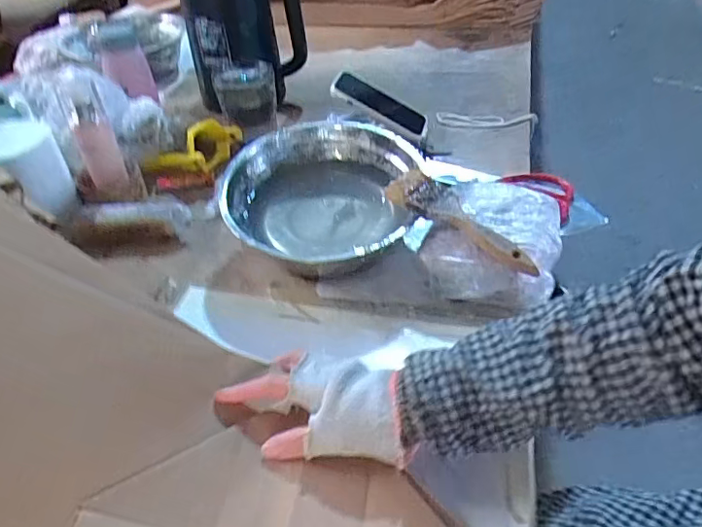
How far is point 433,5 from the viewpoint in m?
1.22

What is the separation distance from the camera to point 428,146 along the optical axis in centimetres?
80.9

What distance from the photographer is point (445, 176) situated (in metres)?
0.75

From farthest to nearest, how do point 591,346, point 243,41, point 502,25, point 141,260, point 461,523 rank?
point 502,25 → point 243,41 → point 141,260 → point 461,523 → point 591,346

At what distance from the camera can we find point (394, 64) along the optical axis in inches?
43.86

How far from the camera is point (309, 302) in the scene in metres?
0.59

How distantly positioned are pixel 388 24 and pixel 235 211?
90.6 cm

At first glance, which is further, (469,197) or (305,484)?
(469,197)

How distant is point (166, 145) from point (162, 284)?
0.898ft

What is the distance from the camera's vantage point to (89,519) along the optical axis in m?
0.36

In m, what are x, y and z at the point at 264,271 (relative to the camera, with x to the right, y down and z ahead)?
(-0.099, 0.010, 0.628)

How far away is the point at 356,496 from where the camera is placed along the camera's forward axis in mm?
400

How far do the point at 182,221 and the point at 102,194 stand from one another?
0.13 meters

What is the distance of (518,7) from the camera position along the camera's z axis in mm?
1194

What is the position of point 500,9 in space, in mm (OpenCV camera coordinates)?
(327, -557, 1192)

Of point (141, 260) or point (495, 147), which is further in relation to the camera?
point (495, 147)

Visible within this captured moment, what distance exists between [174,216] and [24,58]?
2.830 ft

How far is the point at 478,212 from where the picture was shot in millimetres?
575

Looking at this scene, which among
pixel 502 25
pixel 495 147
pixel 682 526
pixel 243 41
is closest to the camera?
pixel 682 526

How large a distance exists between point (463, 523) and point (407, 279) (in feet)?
0.83

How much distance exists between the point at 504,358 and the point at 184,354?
25.8 cm

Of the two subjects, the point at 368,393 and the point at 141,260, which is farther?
the point at 141,260

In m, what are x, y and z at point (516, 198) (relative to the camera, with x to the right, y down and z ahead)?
(0.182, -0.071, 0.598)
